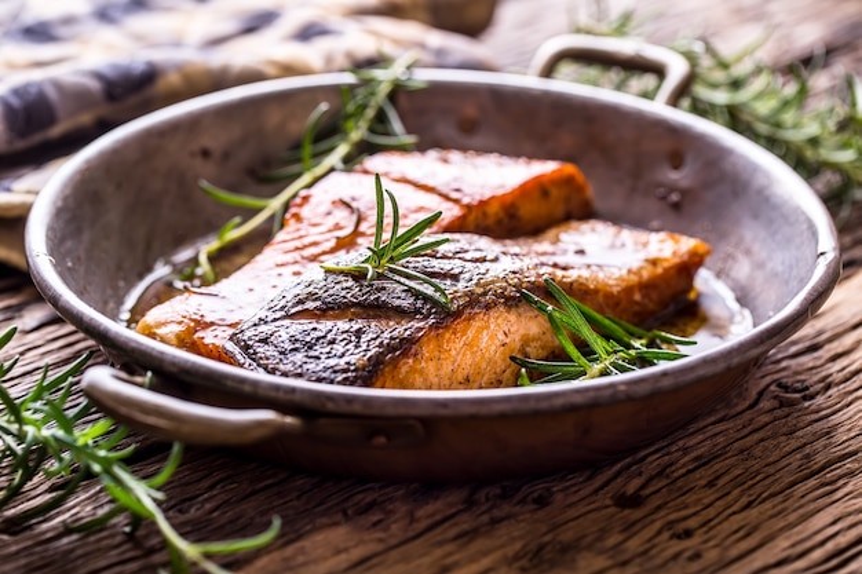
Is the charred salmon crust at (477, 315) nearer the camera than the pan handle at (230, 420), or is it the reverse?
the pan handle
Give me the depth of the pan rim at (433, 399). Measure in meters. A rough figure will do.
approx. 0.42 meters
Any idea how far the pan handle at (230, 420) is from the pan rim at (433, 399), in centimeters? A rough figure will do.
approx. 5 centimeters
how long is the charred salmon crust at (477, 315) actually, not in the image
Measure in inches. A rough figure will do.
approx. 6 inches
